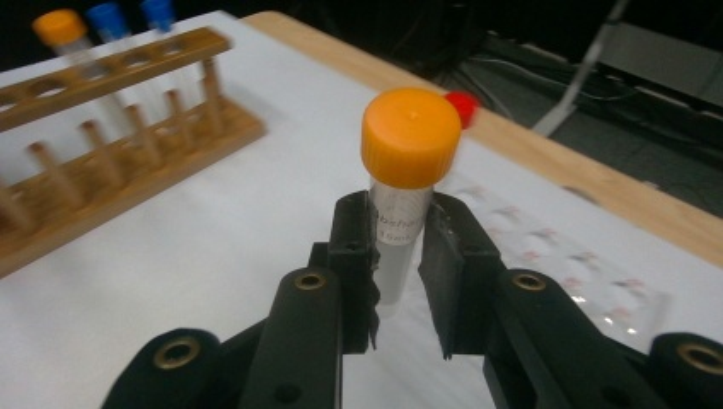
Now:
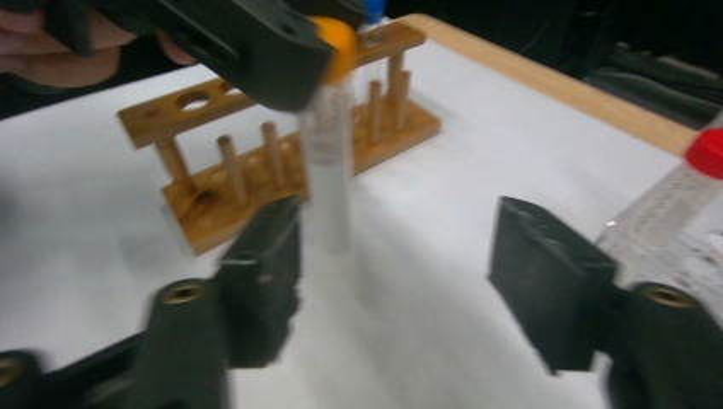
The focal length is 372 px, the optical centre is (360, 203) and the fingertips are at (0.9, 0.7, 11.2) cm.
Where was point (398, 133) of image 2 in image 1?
[217, 139]
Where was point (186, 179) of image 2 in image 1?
out of view
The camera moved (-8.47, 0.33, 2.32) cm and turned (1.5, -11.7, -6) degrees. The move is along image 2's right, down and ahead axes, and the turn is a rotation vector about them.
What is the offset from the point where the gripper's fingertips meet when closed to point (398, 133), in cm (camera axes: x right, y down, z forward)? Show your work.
Match in image 1: (217, 139)
Lens distortion: small
Corrected for the turn = (217, 139) rotated by (-1.5, 11.7, 6) degrees = (306, 142)
Parallax in x = 306 - 398 = -92 px
Pixels from centre = 306 - 360 = -54 px
Depth = (focal length * move right - pixels from centre * move ahead) / parallax = (372 * (-8.47) - (-54) * 2.32) / (-92) = (-3150.84 - (-125.28)) / (-92) = -3025.56 / (-92) = 32.9 cm
Right of the camera = (x - centre x) * depth / focal length = (398 - 360) * 32.9 / 372 = 3.4 cm
Down from the camera = (y - centre y) * depth / focal length = (133 - 203) * 32.9 / 372 = -6.2 cm
From the fingertips = (right, down, depth) - fingertips = (3.4, -6.2, 32.9) - (0.9, 0.7, 11.2) = (2.5, -6.9, 21.7) cm
Between the fingers? no
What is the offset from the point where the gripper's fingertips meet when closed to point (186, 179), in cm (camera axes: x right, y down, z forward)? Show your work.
Match in image 1: out of view, so can't triangulate
Depth by eye ~ 26.8 cm
Right of the camera = (x - centre x) * depth / focal length = (186 - 360) * 26.8 / 372 = -12.5 cm
Down from the camera = (y - centre y) * depth / focal length = (179 - 203) * 26.8 / 372 = -1.7 cm
From the fingertips = (right, down, depth) - fingertips = (-12.5, -1.7, 26.8) - (0.9, 0.7, 11.2) = (-13.4, -2.4, 15.6) cm
Between the fingers? no
